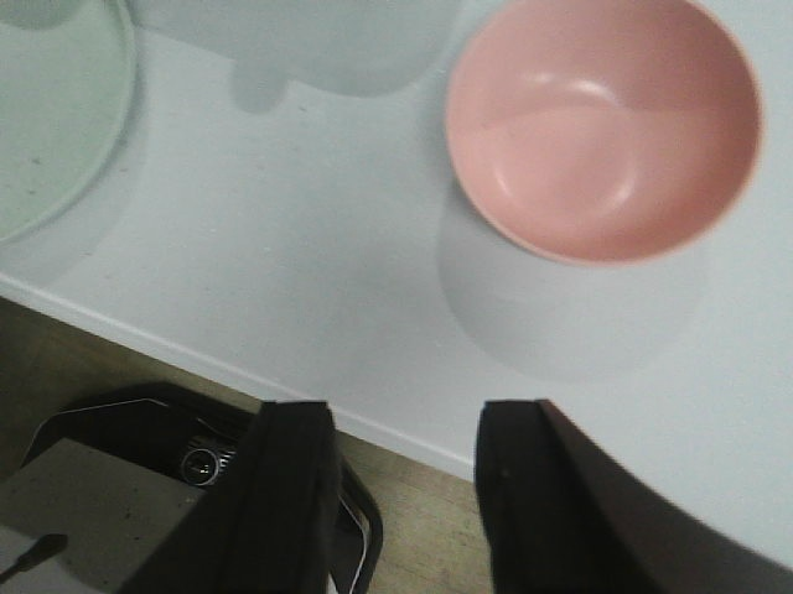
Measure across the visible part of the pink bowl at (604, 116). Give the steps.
Actual size ≈ 12.9 cm
Edges: (446, 131), (758, 131)
Size in pixels = 758 - 446 = 312 px
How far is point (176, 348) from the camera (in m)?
0.303
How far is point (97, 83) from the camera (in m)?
0.316
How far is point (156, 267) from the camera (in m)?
0.309
